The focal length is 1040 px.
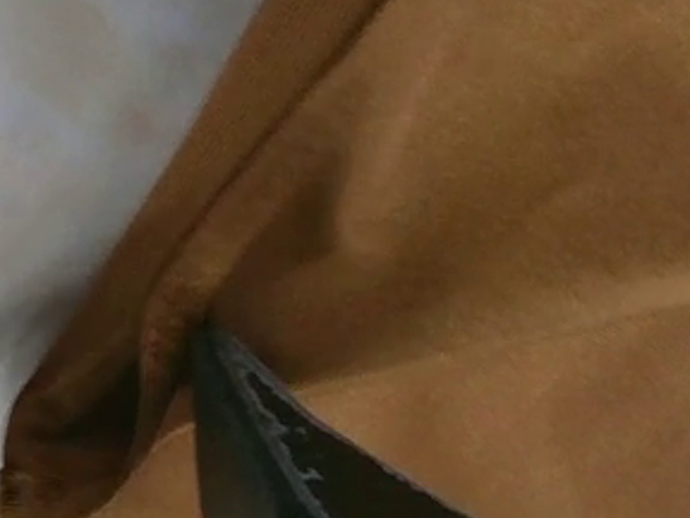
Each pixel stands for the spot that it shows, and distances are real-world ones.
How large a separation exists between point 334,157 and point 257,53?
1.7 centimetres

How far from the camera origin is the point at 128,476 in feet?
0.499

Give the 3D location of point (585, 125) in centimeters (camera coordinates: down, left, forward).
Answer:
(-1.7, -3.0, 14.4)

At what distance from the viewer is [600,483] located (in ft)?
0.563

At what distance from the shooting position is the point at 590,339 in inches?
6.24

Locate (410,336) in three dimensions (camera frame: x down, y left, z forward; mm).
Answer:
(11, -8, 150)

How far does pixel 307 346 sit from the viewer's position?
0.149m

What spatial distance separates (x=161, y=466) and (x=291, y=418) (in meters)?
0.052

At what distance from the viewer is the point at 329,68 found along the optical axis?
0.431ft

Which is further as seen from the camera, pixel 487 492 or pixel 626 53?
pixel 487 492

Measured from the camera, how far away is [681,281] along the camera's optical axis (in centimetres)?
15.4

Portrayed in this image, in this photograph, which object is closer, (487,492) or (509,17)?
(509,17)

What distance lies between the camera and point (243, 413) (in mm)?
109

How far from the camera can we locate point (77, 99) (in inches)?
5.12

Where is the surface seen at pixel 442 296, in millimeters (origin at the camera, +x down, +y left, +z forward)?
(5, -12, 149)

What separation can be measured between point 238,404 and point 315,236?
36mm

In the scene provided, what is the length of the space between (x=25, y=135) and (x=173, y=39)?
0.076 feet

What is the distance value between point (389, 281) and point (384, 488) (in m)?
0.056

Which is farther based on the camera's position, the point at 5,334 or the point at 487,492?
the point at 487,492

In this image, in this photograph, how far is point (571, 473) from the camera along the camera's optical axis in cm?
17.0

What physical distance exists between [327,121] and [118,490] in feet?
0.208
